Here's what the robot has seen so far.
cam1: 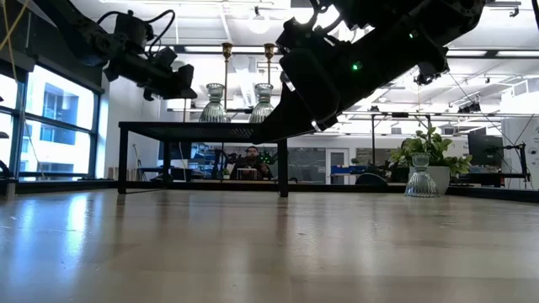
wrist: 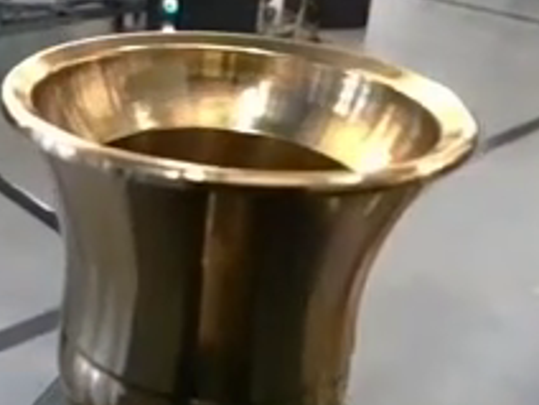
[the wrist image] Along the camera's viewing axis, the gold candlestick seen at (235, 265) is 0.06 metres out.
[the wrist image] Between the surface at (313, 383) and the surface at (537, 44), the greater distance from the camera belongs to the surface at (537, 44).
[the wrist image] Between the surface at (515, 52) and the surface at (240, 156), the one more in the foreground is the surface at (240, 156).
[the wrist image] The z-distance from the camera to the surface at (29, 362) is 1.85 metres.
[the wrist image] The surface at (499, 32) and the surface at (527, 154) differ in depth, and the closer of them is the surface at (527, 154).
